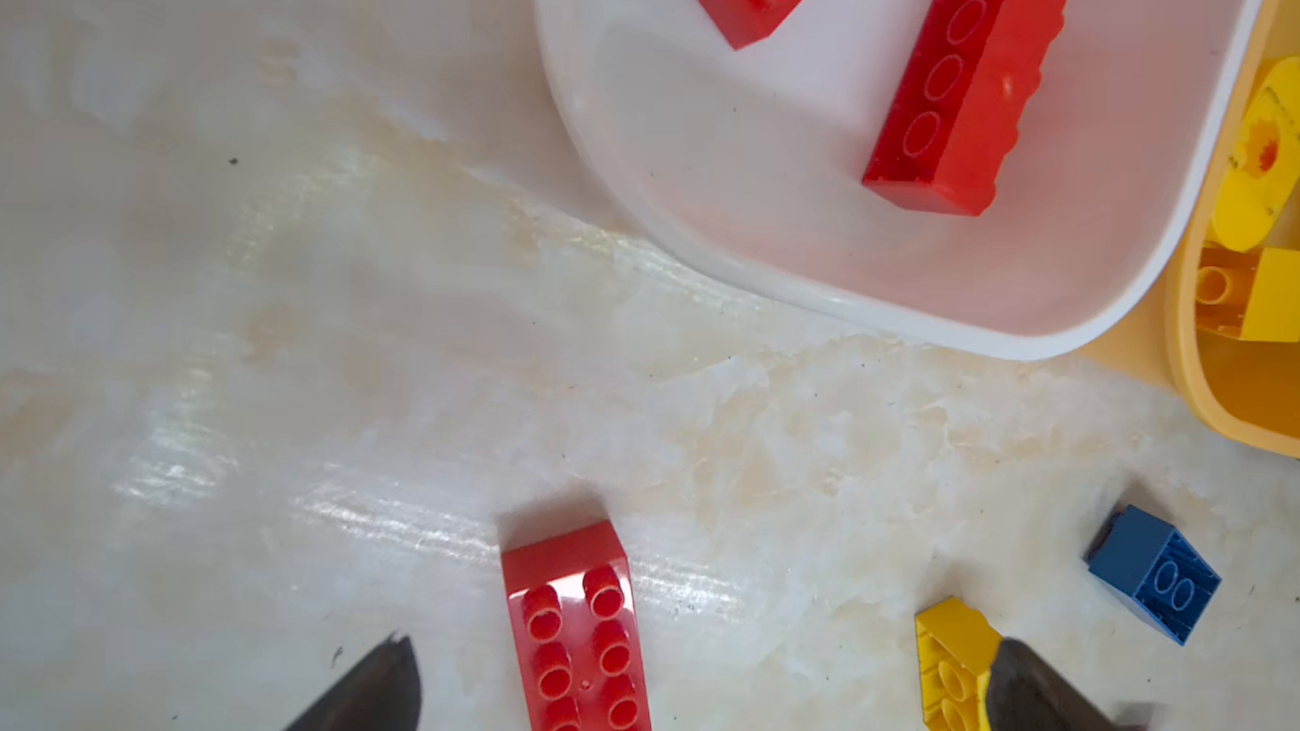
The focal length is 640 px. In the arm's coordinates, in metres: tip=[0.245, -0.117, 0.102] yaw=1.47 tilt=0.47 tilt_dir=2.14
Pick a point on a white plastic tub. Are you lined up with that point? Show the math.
White plastic tub: at (556, 43)
Where the gripper would land: (573, 440)
Error right in the image ≈ -0.012 m
Error up in the image ≈ 0.086 m
Image right, in the arm's axes = (cos(yaw), sin(yaw)) = (cos(1.47), sin(1.47)) = (0.101, 0.995)
Image up, in the arm's axes = (-sin(yaw), cos(yaw)) = (-0.995, 0.101)
Move = error right × image right + error up × image up = -0.012 × (0.101, 0.995) + 0.086 × (-0.995, 0.101) = (-0.087, -0.003) m
New position = tip + move = (0.245, -0.117) + (-0.087, -0.003) = (0.158, -0.120) m
Distance to move = √((-0.087)² + (-0.003)²) = 0.087 m
Lined up (within 0.02 m)? 0.087 ≥ 0.02, so no
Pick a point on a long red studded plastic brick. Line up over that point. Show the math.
Long red studded plastic brick: at (580, 662)
Where the gripper would land: (573, 440)
Error right in the image ≈ -0.003 m
Error up in the image ≈ -0.053 m
Image right, in the arm's axes = (cos(yaw), sin(yaw)) = (cos(1.47), sin(1.47)) = (0.101, 0.995)
Image up, in the arm's axes = (-sin(yaw), cos(yaw)) = (-0.995, 0.101)
Move = error right × image right + error up × image up = -0.003 × (0.101, 0.995) + (-0.053) × (-0.995, 0.101) = (0.052, -0.008) m
New position = tip + move = (0.245, -0.117) + (0.052, -0.008) = (0.297, -0.125) m
Distance to move = √(0.052² + (-0.008)²) = 0.053 m
Lined up already (within 0.02 m)? 0.053 ≥ 0.02, so no
